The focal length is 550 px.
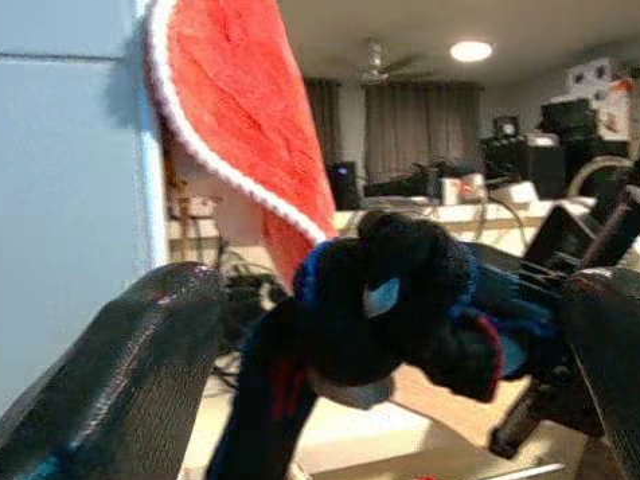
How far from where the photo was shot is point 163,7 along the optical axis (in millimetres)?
324

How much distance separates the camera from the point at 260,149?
0.392 meters

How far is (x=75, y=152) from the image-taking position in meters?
0.314

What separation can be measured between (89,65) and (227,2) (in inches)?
4.35

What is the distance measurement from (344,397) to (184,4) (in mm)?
270

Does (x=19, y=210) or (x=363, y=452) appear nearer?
(x=19, y=210)

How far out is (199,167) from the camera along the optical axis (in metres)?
0.378

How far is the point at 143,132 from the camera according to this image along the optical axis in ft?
1.073

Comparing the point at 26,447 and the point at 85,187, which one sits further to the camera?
the point at 85,187

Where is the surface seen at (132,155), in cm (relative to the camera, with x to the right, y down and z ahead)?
(-11.0, -5.0, 32.6)

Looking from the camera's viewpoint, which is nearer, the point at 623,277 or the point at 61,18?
the point at 623,277

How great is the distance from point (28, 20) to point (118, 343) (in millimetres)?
298

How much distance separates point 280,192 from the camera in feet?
1.301

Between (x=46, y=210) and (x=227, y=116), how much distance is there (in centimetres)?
12.9

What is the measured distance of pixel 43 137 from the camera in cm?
30.8

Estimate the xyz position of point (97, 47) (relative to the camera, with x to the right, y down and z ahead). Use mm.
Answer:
(-126, -109, 314)

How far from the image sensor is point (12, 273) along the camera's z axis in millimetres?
306

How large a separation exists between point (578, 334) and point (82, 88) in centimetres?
30.2

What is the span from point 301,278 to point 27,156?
20.5cm

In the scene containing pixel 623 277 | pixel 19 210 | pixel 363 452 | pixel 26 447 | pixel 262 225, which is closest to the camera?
pixel 26 447

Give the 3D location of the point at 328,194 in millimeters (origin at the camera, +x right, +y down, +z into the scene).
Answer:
(7, -35, 422)

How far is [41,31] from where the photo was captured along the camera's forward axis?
0.998ft

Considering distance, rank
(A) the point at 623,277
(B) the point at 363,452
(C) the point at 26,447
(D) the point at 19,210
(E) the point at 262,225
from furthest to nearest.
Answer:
(B) the point at 363,452 > (E) the point at 262,225 > (D) the point at 19,210 > (A) the point at 623,277 > (C) the point at 26,447
